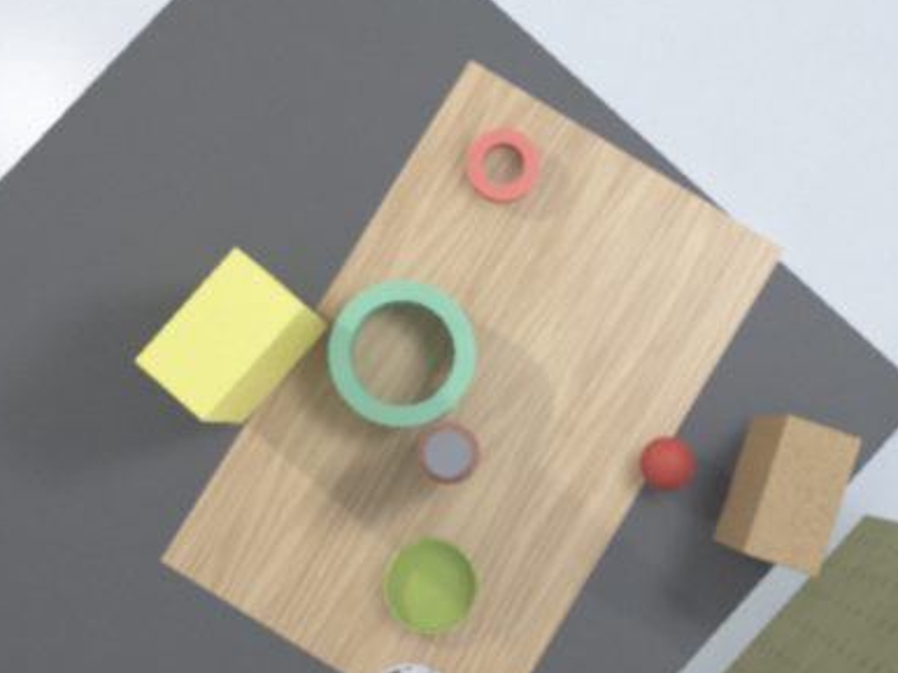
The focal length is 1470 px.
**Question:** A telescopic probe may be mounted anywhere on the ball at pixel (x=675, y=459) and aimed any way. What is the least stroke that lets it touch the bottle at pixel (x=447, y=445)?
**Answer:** 11.7 centimeters

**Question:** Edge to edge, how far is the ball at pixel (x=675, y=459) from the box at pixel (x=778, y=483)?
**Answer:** 3.2 centimeters

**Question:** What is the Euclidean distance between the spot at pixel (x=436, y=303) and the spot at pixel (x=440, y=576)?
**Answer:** 20.2 centimeters

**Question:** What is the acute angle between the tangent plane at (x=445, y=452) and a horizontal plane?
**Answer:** 0 degrees

